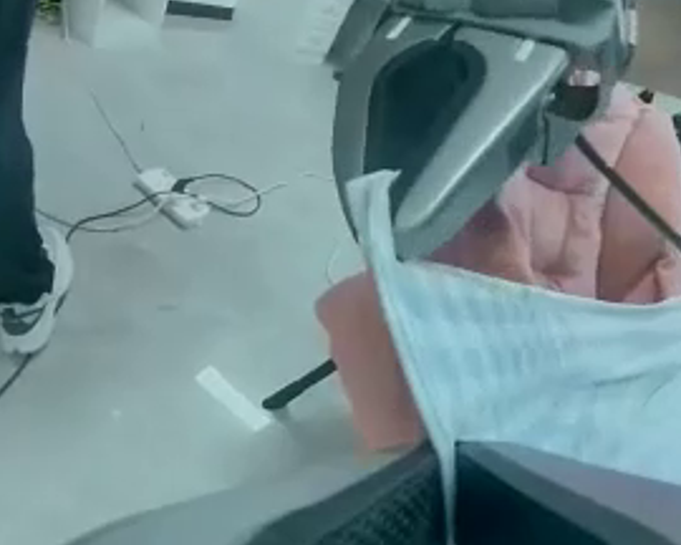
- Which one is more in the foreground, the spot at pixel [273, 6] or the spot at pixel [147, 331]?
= spot at pixel [147, 331]
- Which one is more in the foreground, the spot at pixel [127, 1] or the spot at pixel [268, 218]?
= spot at pixel [268, 218]
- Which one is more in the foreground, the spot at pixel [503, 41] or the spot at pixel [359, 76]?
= spot at pixel [503, 41]
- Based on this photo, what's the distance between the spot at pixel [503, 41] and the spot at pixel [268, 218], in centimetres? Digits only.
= 116.1
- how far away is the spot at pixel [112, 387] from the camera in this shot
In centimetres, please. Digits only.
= 71.1
